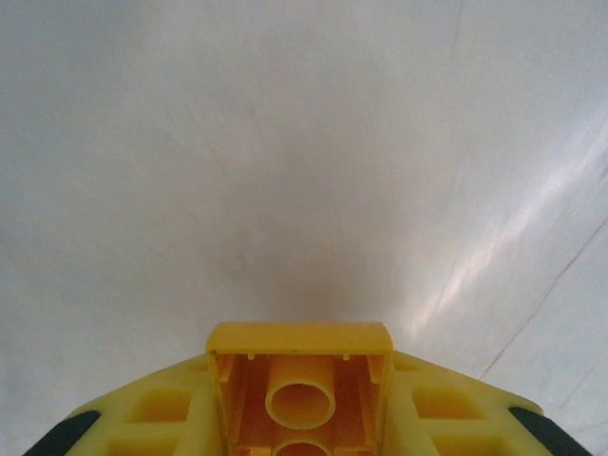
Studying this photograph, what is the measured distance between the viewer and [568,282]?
10.1 cm

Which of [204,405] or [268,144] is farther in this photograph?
[268,144]

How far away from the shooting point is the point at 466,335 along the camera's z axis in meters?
0.11

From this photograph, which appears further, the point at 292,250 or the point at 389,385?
the point at 292,250

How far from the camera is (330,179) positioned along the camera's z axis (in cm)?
9.5

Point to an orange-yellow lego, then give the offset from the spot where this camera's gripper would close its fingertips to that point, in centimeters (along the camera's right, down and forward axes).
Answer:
(300, 379), offset (0.0, -0.7, -2.3)

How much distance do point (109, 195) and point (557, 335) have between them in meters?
0.13

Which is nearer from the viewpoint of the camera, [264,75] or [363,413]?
[363,413]

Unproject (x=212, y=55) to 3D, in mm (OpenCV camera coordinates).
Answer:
(-20, -40, 86)

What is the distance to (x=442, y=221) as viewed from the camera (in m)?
0.10

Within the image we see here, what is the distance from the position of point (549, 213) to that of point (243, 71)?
0.08 meters

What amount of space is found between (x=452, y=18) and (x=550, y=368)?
0.10 m

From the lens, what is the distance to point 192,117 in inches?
3.58

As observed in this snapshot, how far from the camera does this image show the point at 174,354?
116 millimetres

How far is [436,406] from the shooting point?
6.8 cm

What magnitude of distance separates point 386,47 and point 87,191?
0.274 feet

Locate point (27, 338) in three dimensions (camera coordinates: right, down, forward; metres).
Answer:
(-0.086, 0.035, 0.117)

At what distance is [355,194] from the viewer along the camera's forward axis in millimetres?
96
